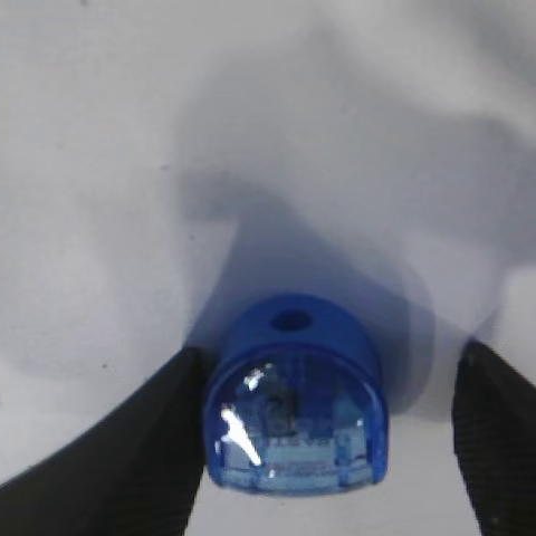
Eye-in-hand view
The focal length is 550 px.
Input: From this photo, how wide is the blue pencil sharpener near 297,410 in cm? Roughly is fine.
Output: 3 cm
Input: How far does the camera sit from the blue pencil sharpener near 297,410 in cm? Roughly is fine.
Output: 10 cm
